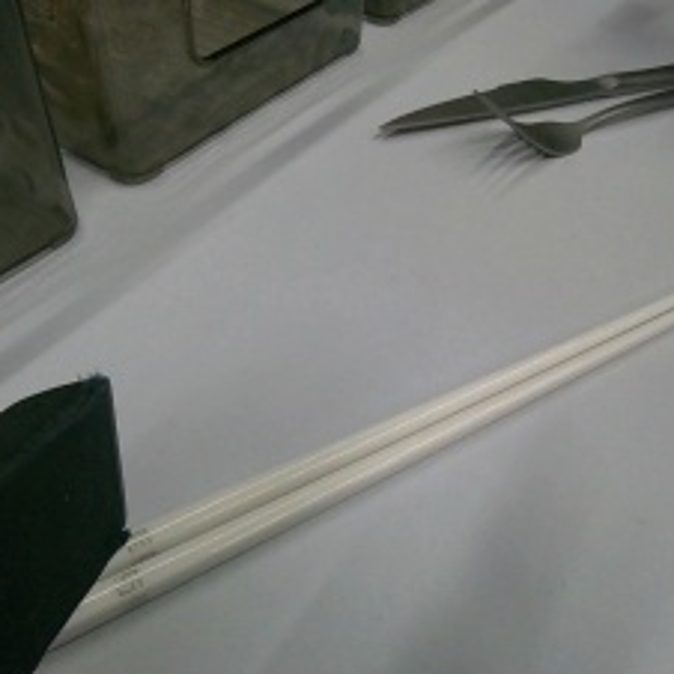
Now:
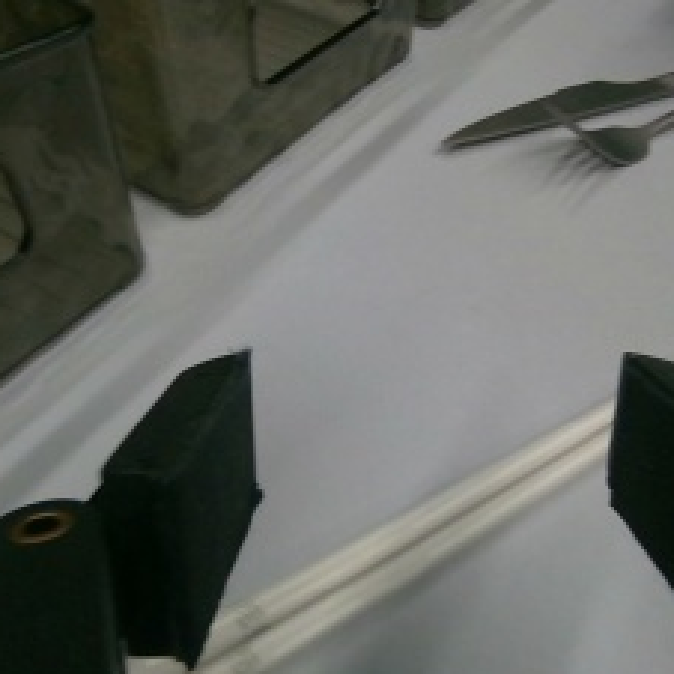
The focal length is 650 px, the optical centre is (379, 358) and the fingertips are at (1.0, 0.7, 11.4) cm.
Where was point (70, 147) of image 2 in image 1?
out of view
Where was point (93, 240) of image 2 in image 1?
[25, 197]
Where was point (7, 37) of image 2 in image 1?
out of view
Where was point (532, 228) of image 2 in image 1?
[460, 209]
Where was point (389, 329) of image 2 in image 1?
[312, 294]
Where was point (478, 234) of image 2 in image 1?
[408, 212]
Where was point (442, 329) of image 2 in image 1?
[364, 296]
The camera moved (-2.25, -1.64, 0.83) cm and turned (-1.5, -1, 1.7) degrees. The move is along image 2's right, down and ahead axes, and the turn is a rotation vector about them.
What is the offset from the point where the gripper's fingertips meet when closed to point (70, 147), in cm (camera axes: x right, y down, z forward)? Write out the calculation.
Same point in image 1: out of view, so can't triangulate
Estimated depth ≈ 15.8 cm
Right of the camera = (x - centre x) · depth / focal length = (70 - 379) · 15.8 / 650 = -7.5 cm
Down from the camera = (y - centre y) · depth / focal length = (147 - 358) · 15.8 / 650 = -5.1 cm
From the fingertips = (right, down, depth) - fingertips = (-7.5, -5.1, 15.8) - (1.0, 0.7, 11.4) = (-8.5, -5.8, 4.4) cm
Between the fingers? no
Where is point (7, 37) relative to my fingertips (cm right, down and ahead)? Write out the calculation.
Same point in image 1: out of view, so can't triangulate
Estimated depth ≈ 18.0 cm
Right of the camera = (x - centre x) · depth / focal length = (7 - 379) · 18.0 / 650 = -10.3 cm
Down from the camera = (y - centre y) · depth / focal length = (37 - 358) · 18.0 / 650 = -8.9 cm
From the fingertips = (right, down, depth) - fingertips = (-10.3, -8.9, 18.0) - (1.0, 0.7, 11.4) = (-11.3, -9.6, 6.6) cm
Between the fingers? no
